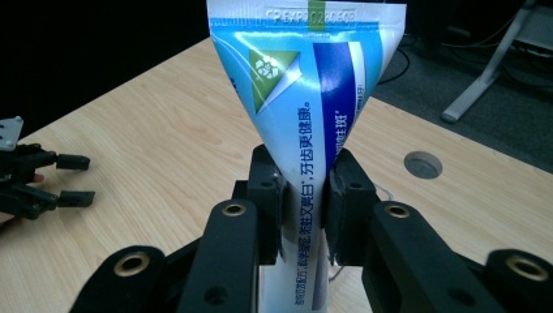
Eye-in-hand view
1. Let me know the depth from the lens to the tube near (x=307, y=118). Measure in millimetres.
~80 millimetres
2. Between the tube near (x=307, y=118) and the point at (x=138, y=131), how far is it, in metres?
~0.474 metres
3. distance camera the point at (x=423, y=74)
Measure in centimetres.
~154.2 centimetres
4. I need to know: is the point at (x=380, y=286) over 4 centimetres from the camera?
yes
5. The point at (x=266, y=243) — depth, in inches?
~3.2 inches
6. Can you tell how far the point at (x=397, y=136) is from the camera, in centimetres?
~42.6 centimetres
